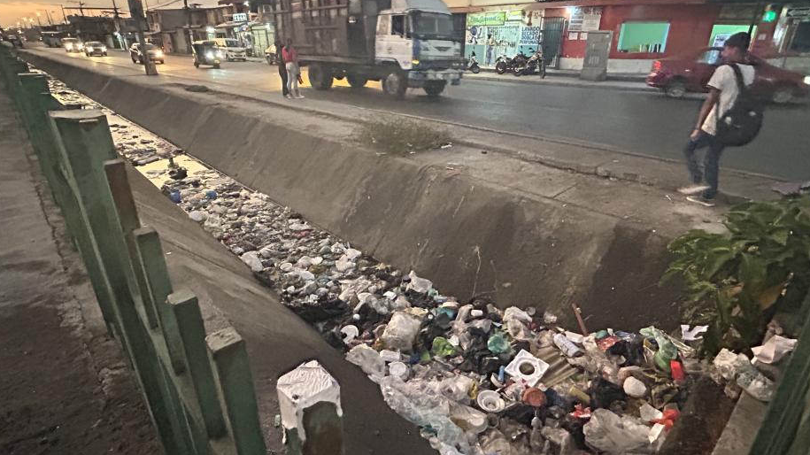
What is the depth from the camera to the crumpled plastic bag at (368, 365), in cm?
357.8
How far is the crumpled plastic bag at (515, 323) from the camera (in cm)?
396.9
